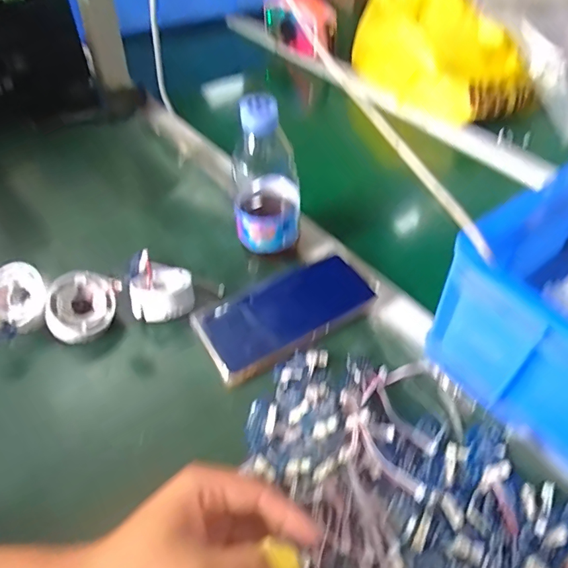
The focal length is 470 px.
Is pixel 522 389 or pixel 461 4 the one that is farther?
pixel 461 4

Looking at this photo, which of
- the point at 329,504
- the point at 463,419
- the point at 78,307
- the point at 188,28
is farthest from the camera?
the point at 188,28

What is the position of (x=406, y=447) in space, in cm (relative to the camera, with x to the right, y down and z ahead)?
(9.3, 12.3, 35.5)

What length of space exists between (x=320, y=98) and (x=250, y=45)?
11.83 inches

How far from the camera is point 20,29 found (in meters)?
0.605

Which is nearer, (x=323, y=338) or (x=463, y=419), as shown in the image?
(x=463, y=419)

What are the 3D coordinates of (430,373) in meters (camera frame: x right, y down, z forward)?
(0.122, 0.074, 0.387)

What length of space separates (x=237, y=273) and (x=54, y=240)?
364 mm

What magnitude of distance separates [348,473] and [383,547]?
48 millimetres

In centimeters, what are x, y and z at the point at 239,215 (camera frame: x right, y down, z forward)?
(-4.3, -6.8, 45.8)

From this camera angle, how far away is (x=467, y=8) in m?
0.697

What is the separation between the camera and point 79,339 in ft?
1.331

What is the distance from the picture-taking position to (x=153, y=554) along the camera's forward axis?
0.773ft

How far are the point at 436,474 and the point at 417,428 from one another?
3.5cm

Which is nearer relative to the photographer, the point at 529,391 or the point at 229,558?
the point at 229,558

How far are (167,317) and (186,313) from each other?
0.059 feet

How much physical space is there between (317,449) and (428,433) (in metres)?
0.090

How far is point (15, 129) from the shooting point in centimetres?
65.6

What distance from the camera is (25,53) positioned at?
0.650m

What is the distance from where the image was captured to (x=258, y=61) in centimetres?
116.7

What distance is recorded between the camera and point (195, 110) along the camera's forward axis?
1217mm

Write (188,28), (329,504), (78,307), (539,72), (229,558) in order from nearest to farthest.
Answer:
(229,558) → (329,504) → (78,307) → (539,72) → (188,28)

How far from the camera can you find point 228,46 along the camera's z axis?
1.078 meters
